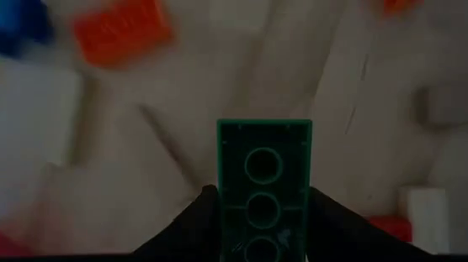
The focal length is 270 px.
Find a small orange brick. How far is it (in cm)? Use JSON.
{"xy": [120, 32], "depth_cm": 19.1}
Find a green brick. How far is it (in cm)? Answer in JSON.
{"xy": [263, 145], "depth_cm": 9.2}
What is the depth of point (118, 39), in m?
0.191
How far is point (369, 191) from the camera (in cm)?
19.3
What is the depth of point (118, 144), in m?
0.218
